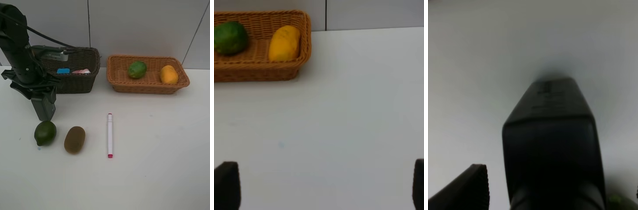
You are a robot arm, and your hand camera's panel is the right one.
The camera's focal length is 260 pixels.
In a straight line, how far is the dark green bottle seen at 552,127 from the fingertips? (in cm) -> 4.2
